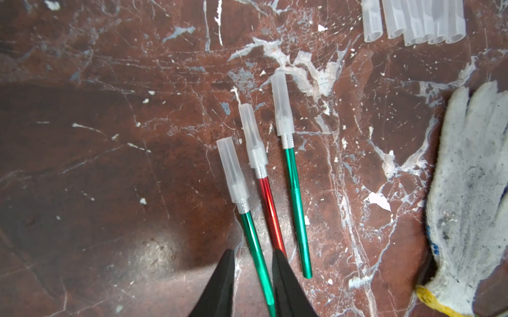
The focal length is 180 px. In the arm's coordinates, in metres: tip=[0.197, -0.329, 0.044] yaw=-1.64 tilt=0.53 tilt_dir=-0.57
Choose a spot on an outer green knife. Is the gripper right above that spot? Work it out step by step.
Outer green knife: pixel (249, 228)
Where the gripper would land: (239, 232)
Offset right in the picture ≈ 0.005 m
Offset up in the picture ≈ 0.005 m
Picture right, in the arm's axes = (cos(yaw), sin(yaw)) = (cos(-1.64), sin(-1.64)) = (-0.069, -0.998)
Picture up, in the arm's axes = (-sin(yaw), cos(yaw)) = (0.998, -0.069)
Move = offset right * picture right + offset up * picture up = 0.005 * (-0.069, -0.998) + 0.005 * (0.998, -0.069) = (0.005, -0.005) m
Target = tip + move = (0.197, -0.329) + (0.005, -0.005) = (0.202, -0.334) m
Length of the move = sqrt(0.005^2 + (-0.005)^2) = 0.007 m
Lined up (within 0.02 m)? 0.007 < 0.02, so yes
